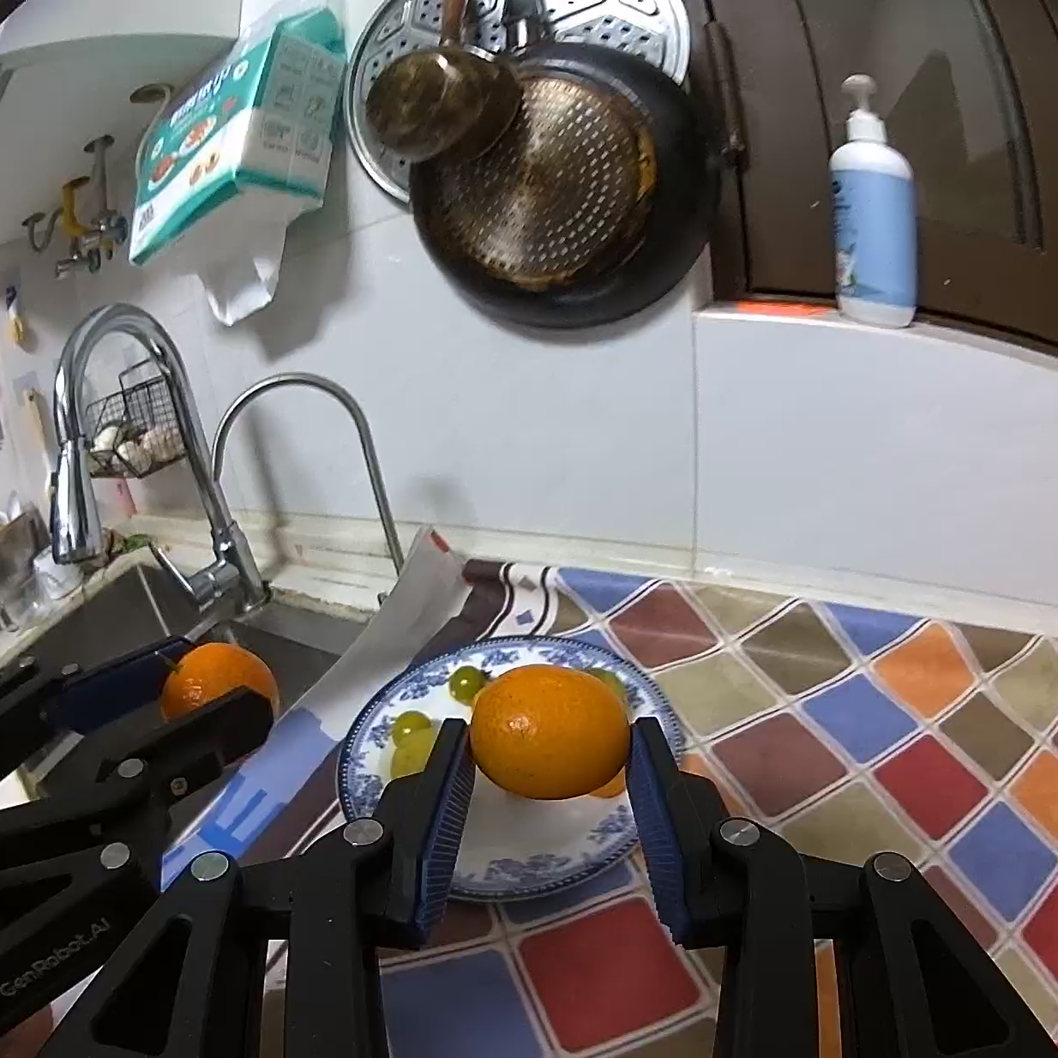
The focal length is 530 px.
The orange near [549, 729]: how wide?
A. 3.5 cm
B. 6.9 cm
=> A
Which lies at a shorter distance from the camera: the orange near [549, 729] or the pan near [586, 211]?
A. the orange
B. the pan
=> A
